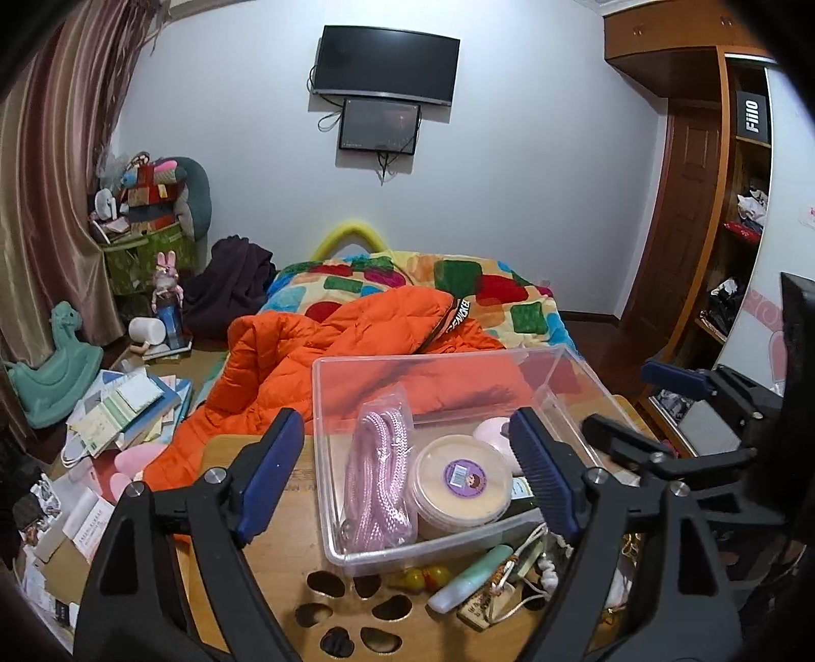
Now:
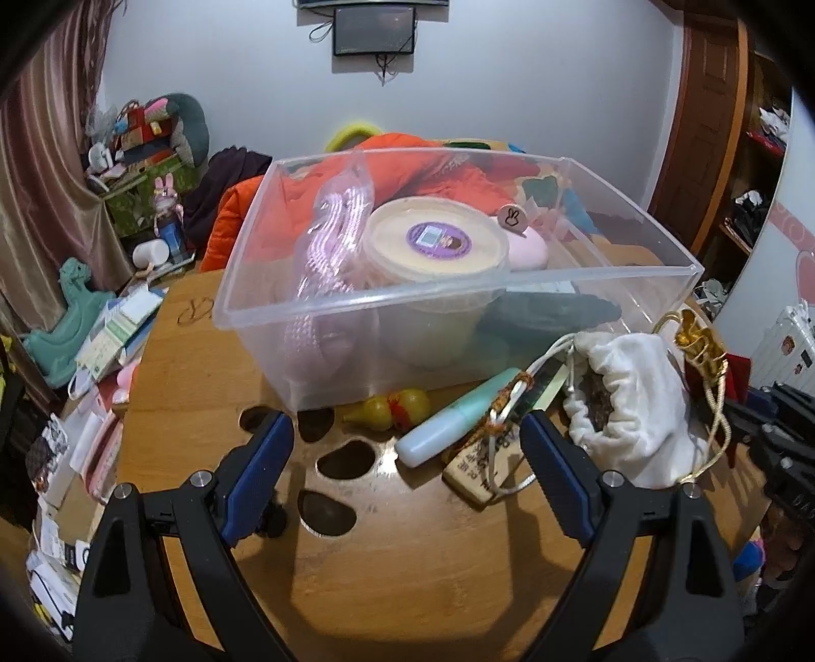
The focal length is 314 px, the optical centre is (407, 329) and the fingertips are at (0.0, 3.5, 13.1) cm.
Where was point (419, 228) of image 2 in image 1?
[451, 468]
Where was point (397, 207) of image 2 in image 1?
[434, 448]
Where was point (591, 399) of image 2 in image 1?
[557, 558]
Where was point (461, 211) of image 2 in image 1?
[477, 444]
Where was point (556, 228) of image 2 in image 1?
[543, 402]
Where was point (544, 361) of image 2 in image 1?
[526, 545]
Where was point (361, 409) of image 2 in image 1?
[404, 579]
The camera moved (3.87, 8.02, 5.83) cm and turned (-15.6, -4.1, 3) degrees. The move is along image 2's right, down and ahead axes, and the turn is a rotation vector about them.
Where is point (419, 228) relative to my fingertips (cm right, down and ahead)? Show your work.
In image 1: (451, 468)
Lens distortion: too large to triangulate
Depth by eye ~ 13.9 cm
Right of the camera = (x - centre x) * depth / focal length = (419 - 407) * 13.9 / 314 = 0.5 cm
Down from the camera = (y - centre y) * depth / focal length = (228 - 329) * 13.9 / 314 = -4.5 cm
Offset = (right, down, depth) - fingertips = (0.5, -4.5, 13.9) - (0.0, 3.5, 13.1) = (0.5, -8.0, 0.8) cm
Would closing now pinch that exact spot? no
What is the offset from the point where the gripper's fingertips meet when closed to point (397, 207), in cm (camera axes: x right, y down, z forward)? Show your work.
In image 1: (434, 448)
Lens distortion: too large to triangulate
Depth by eye ~ 14.4 cm
Right of the camera ~ -0.5 cm
Down from the camera ~ -5.9 cm
Offset = (right, down, depth) - fingertips = (-0.5, -5.9, 14.4) - (0.0, 3.5, 13.1) = (-0.5, -9.4, 1.3) cm
Would closing now pinch that exact spot? no
